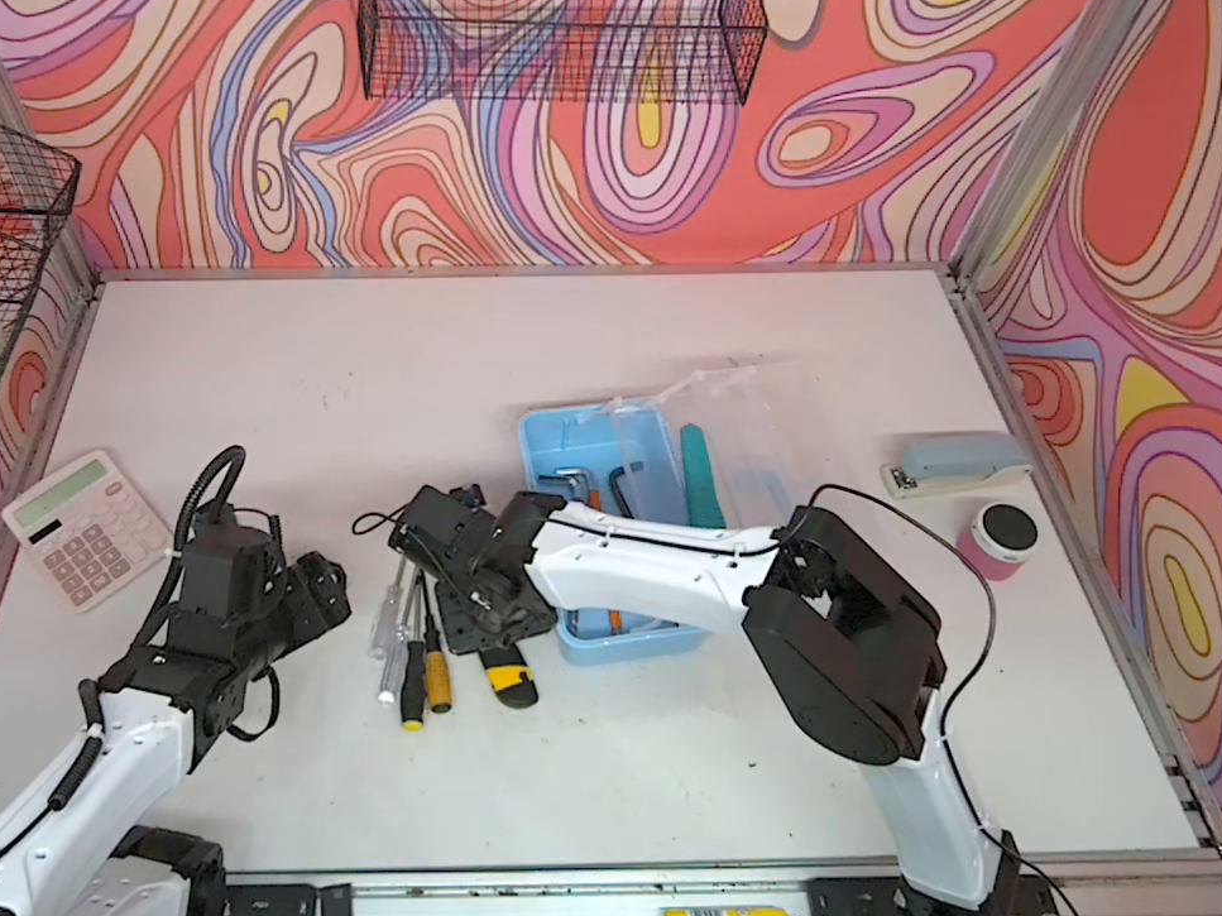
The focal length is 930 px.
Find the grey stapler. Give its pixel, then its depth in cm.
(933, 459), 98.6 cm
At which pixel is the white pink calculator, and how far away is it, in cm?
(94, 533), 95.8 cm
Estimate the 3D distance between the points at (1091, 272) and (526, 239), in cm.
65.9
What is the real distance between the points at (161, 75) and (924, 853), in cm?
103.5
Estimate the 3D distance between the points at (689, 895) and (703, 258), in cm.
78.2
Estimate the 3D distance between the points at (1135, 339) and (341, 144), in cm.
89.7
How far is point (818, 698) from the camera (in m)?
0.520
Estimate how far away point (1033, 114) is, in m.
1.097
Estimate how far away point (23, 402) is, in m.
1.123
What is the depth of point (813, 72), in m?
1.060
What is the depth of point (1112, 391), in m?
0.996
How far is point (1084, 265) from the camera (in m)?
1.039
